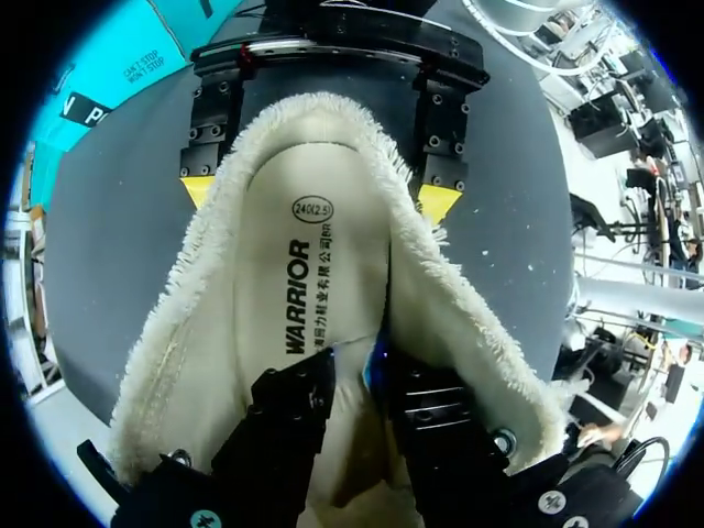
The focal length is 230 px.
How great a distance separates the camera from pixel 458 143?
8.2 centimetres

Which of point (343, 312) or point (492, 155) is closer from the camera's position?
point (343, 312)

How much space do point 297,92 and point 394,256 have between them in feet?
0.376

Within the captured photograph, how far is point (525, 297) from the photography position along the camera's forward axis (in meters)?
0.135

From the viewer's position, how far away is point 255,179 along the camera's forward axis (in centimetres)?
8.7

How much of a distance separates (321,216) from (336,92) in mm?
86

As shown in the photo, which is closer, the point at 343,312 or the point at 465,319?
the point at 465,319

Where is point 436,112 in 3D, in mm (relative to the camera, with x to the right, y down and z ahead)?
(32, -66, 77)

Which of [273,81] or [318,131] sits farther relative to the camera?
[273,81]

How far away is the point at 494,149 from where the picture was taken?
0.127 metres

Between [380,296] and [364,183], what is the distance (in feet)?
0.159

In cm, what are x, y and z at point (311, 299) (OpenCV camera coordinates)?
(-2.0, 1.3, 9.7)

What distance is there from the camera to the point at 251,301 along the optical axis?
9.3 cm

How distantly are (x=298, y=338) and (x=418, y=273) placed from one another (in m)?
0.059

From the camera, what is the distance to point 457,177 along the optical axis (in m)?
0.087

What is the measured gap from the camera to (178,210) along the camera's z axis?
10.2cm

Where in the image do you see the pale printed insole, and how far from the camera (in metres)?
(276,286), 0.094 metres

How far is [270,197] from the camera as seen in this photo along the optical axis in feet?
0.294
